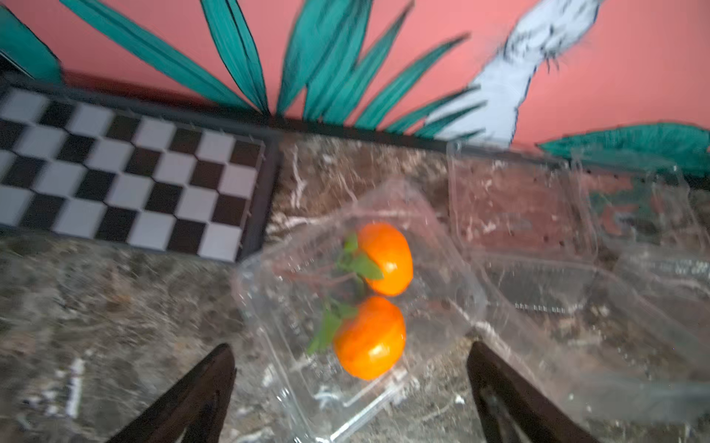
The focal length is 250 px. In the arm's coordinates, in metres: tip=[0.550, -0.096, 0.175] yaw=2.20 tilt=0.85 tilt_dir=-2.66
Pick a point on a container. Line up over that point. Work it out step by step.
Container: at (331, 402)
Where the gripper would land: (323, 332)
Offset right in the picture ~ 0.009 m
Offset up in the picture ~ -0.054 m
Picture right, in the arm's axes = (cos(yaw), sin(yaw)) = (cos(2.20), sin(2.20)) = (-0.589, 0.808)
Picture up, in the arm's axes = (-sin(yaw), cos(yaw)) = (-0.808, -0.589)
Move = offset right * picture right + offset up * picture up = 0.009 * (-0.589, 0.808) + (-0.054) * (-0.808, -0.589) = (0.038, 0.039) m
New position = tip + move = (0.550, -0.096) + (0.038, 0.039) = (0.588, -0.057) m
Length of the move = sqrt(0.038**2 + 0.039**2) = 0.054 m
Already lined up (within 0.02 m)? 0.054 >= 0.02, so no
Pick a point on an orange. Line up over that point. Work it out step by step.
Orange: at (371, 337)
Where the gripper would land: (323, 332)
Offset right in the picture ~ 0.031 m
Offset up in the picture ~ 0.000 m
Picture right, in the arm's axes = (cos(yaw), sin(yaw)) = (cos(2.20), sin(2.20)) = (-0.589, 0.808)
Picture up, in the arm's axes = (-sin(yaw), cos(yaw)) = (-0.808, -0.589)
Move = offset right * picture right + offset up * picture up = 0.031 * (-0.589, 0.808) + 0.000 * (-0.808, -0.589) = (-0.018, 0.025) m
New position = tip + move = (0.550, -0.096) + (-0.018, 0.025) = (0.532, -0.071) m
Length of the move = sqrt((-0.018)**2 + 0.025**2) = 0.031 m
Already lined up (within 0.02 m)? 0.031 >= 0.02, so no
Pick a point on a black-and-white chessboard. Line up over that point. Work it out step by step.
Black-and-white chessboard: at (119, 174)
Where the gripper would land: (323, 332)
Offset right in the picture ~ -0.181 m
Offset up in the picture ~ 0.122 m
Picture right, in the arm's axes = (cos(yaw), sin(yaw)) = (cos(2.20), sin(2.20)) = (-0.589, 0.808)
Picture up, in the arm's axes = (-sin(yaw), cos(yaw)) = (-0.808, -0.589)
Move = offset right * picture right + offset up * picture up = -0.181 * (-0.589, 0.808) + 0.122 * (-0.808, -0.589) = (0.008, -0.218) m
New position = tip + move = (0.550, -0.096) + (0.008, -0.218) = (0.558, -0.314) m
Length of the move = sqrt(0.008**2 + (-0.218)**2) = 0.218 m
Already lined up (within 0.02 m)? 0.218 >= 0.02, so no
